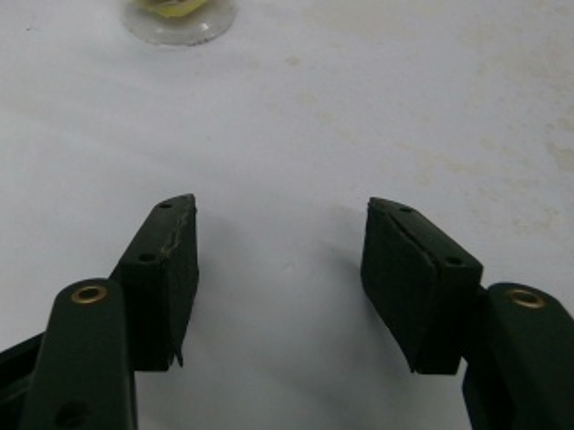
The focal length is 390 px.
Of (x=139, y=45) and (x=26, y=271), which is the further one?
(x=139, y=45)

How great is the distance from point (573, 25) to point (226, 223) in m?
0.183

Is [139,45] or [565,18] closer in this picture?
[139,45]

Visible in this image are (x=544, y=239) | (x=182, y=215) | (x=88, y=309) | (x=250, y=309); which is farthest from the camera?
(x=544, y=239)

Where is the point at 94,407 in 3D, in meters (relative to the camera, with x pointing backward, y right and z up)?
(-0.042, -0.022, -0.022)

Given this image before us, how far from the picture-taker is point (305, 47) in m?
0.162

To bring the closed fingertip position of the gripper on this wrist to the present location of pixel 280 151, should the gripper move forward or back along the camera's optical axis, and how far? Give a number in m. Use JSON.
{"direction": "forward", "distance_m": 0.020}

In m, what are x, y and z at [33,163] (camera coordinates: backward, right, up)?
(-0.120, -0.083, 0.017)

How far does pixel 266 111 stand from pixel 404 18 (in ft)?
0.281

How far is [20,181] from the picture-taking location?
4.57 inches

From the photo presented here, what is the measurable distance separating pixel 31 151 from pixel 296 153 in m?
0.089

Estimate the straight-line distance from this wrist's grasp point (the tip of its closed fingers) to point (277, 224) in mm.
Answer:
7

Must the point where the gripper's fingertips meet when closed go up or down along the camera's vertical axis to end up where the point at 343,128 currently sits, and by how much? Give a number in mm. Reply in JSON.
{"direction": "up", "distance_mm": 37}

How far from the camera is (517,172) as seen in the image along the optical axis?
13.9cm

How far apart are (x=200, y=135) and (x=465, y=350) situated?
0.332 feet

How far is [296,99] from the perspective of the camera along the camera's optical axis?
5.76 inches

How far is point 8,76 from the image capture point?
0.138 m

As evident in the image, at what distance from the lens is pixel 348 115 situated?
0.474 feet

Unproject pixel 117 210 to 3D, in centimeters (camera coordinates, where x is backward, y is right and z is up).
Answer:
(-11.5, -5.2, 0.1)

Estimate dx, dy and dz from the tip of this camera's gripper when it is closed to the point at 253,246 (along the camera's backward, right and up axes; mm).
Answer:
(-1, -7, -3)

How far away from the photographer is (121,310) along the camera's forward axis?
0.191ft

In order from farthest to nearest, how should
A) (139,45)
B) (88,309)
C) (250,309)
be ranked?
(139,45) → (250,309) → (88,309)

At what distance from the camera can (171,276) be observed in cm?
6.9

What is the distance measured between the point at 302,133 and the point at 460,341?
3.44 inches

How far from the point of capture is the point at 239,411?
9.2 cm

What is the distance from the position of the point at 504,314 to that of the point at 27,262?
0.114m

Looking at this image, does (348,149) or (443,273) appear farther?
(348,149)
